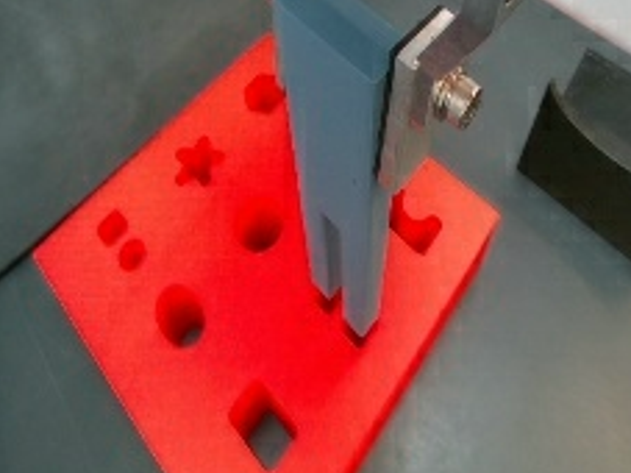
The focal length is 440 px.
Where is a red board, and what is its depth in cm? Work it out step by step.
Position in the image: (184, 279)
Edges: (101, 189), (390, 407)
Apparent size = sqrt((390 - 101)^2 + (407 - 189)^2) = 362 px
Actual size: about 23.0 cm
Depth = focal length * actual size / apparent size = 440 * 23.0 / 362 = 28.0 cm
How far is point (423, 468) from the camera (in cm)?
27.1
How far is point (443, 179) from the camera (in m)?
0.307
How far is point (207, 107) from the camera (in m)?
0.347
